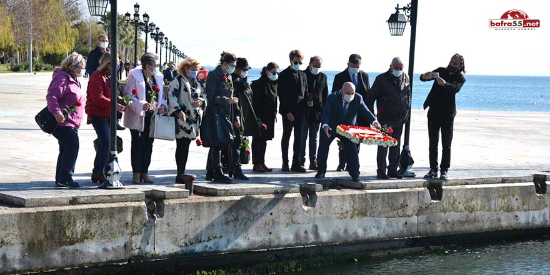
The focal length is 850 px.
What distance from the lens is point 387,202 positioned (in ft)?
38.4

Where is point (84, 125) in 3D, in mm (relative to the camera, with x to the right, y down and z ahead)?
(-4720, -286, 20969)

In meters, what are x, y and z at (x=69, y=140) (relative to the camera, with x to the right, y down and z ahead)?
(-2.45, 0.03, 10.10)

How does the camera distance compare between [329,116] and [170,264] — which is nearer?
[170,264]

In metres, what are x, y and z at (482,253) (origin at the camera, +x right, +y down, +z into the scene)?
(3.08, 1.73, 12.62)

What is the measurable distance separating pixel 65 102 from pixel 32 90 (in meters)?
32.6

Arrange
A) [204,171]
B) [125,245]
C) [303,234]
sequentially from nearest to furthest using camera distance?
[125,245], [303,234], [204,171]

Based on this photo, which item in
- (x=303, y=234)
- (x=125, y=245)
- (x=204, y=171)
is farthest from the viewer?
(x=204, y=171)

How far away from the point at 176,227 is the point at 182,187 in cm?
83

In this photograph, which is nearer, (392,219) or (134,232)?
(134,232)

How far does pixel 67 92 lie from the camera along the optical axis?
1002cm

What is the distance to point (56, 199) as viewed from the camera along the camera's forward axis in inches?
346

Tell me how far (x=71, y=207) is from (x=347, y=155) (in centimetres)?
420

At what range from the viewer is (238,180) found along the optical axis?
37.7ft

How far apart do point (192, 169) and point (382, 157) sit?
300 centimetres

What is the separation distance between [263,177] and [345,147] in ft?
4.34

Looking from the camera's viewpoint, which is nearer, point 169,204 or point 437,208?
point 169,204

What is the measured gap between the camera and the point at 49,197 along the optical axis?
8.79 meters

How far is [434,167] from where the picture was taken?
12.7m

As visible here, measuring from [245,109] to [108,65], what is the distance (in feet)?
8.13

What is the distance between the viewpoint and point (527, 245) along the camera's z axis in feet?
43.5

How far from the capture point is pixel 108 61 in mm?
10430

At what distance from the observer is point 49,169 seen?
1235cm
